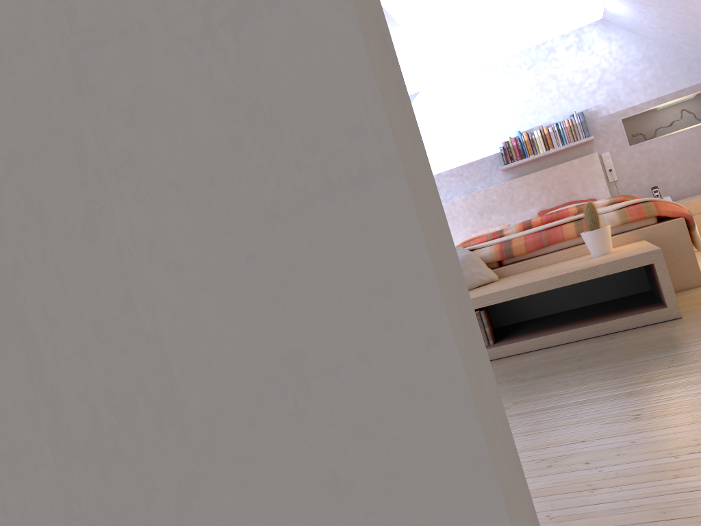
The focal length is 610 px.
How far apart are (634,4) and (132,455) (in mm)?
5429

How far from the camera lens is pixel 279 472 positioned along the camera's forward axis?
101 centimetres

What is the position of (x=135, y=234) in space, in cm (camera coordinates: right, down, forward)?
(-38, -5, 107)

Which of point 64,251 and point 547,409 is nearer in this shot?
point 64,251

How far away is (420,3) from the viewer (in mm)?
4618

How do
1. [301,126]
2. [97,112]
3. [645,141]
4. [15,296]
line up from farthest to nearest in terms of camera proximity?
[645,141] > [15,296] > [97,112] > [301,126]

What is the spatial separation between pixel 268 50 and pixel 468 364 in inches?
22.8

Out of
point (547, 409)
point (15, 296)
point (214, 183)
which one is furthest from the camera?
point (547, 409)

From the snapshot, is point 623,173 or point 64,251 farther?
point 623,173

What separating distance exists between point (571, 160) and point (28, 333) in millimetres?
5654

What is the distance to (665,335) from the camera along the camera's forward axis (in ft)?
7.70

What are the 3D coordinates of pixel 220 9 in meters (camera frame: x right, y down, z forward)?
(-0.21, -0.41, 0.97)

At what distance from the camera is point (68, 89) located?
1.09m

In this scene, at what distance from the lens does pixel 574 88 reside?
598 cm

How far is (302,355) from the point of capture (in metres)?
0.98

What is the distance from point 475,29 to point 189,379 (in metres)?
5.32

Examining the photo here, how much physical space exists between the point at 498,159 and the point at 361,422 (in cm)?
570

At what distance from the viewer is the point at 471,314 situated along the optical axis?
3.47 ft

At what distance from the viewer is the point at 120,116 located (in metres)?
1.05

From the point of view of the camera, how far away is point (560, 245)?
11.2 ft

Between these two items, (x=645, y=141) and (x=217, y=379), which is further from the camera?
(x=645, y=141)

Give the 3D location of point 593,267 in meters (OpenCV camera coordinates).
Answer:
(1.06, 0.02, 2.65)

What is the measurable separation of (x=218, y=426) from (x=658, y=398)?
1.28 m
